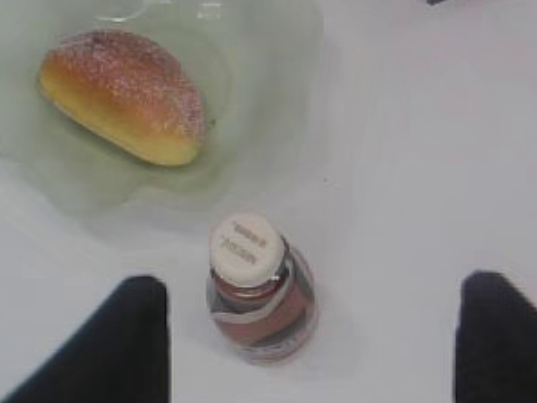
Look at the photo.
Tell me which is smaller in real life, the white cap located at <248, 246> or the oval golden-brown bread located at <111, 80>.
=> the white cap
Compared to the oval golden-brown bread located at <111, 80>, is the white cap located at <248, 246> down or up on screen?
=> down
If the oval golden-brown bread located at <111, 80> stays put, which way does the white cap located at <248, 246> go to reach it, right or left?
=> left
